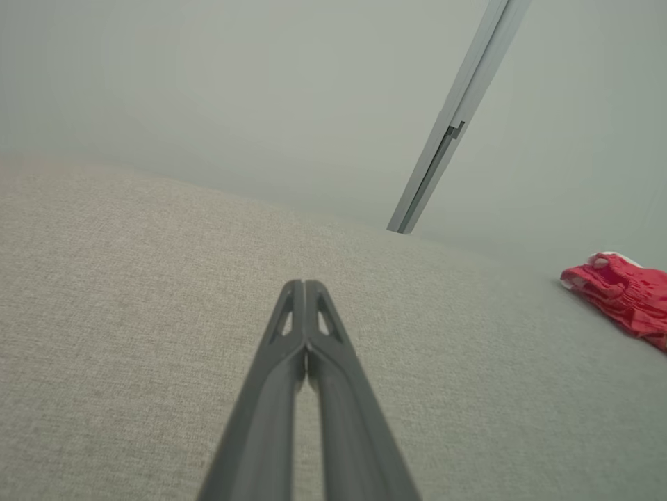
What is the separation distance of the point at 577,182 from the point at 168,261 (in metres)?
0.833

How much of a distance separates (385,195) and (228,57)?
15.23 inches

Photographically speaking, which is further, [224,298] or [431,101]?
[431,101]

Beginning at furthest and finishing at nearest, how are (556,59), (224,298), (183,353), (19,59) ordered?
(556,59)
(19,59)
(224,298)
(183,353)

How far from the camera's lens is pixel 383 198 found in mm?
725

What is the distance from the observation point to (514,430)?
232 millimetres

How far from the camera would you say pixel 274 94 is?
0.584m

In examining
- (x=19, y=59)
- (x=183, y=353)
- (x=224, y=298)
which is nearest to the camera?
(x=183, y=353)

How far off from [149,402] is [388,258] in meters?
0.267

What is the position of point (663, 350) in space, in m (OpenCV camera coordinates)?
(0.384, 0.116, 0.409)

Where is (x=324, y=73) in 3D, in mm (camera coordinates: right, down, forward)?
(-16, -301, 578)

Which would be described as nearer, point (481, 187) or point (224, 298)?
point (224, 298)

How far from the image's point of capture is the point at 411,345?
26.5cm

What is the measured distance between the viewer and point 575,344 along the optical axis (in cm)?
34.6

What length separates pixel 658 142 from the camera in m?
0.720

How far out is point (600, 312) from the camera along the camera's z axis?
44.1 centimetres

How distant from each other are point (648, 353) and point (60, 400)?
534 millimetres

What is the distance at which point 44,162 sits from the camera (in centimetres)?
35.2

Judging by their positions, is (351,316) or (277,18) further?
(277,18)

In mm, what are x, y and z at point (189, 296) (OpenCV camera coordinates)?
(-101, 32, 236)

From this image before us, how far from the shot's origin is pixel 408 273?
0.361 meters

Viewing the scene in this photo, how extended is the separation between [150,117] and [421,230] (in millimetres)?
594
